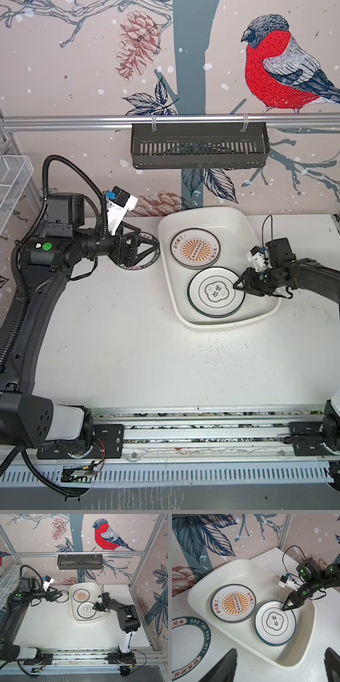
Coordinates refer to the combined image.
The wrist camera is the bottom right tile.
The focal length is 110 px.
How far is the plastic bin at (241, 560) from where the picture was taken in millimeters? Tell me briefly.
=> Roughly 559 mm from the viewpoint.
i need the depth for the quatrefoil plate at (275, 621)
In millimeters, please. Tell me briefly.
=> I'd estimate 480 mm.
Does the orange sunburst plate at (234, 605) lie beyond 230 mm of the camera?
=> yes
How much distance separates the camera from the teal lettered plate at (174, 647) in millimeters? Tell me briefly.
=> I'd estimate 420 mm.
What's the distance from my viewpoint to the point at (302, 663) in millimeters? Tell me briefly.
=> Around 406 mm.
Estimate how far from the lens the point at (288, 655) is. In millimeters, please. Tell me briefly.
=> The depth is 414 mm.
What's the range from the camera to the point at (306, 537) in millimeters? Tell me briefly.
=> 675 mm or so.
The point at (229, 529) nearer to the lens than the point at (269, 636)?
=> no
